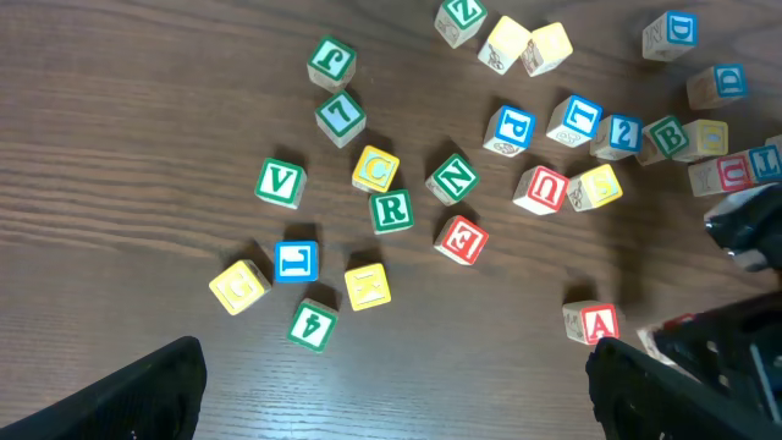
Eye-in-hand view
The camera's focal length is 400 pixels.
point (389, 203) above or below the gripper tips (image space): above
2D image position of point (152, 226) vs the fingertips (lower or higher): higher
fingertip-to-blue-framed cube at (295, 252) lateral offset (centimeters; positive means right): -7.4
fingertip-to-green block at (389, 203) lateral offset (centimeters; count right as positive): -0.3
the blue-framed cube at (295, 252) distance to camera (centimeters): 30.0
